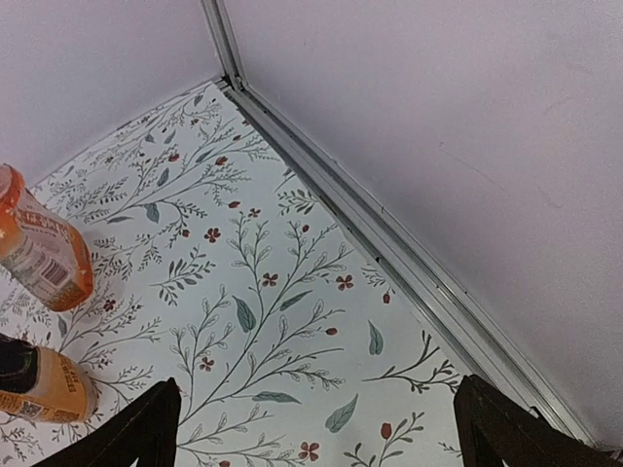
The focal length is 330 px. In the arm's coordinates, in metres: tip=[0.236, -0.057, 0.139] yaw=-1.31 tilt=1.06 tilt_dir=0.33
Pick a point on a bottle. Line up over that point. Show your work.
Bottle: at (44, 252)
Spot straight below the gripper: (342, 420)
Gap right in the image ≈ -0.244 m
Gap up in the image ≈ 0.106 m
Image right, in the arm's axes = (cos(yaw), sin(yaw)) = (cos(-1.31), sin(-1.31)) = (0.258, -0.966)
Image up, in the arm's axes = (-sin(yaw), cos(yaw)) = (0.966, 0.258)
Move = gap right · image right + gap up · image up = -0.244 · (0.258, -0.966) + 0.106 · (0.966, 0.258) = (0.039, 0.263) m
Target = tip + move = (0.236, -0.057) + (0.039, 0.263) = (0.275, 0.206) m
Length of the move = √(0.039² + 0.263²) = 0.266 m
Lined up already (within 0.02 m)? 0.266 ≥ 0.02, so no
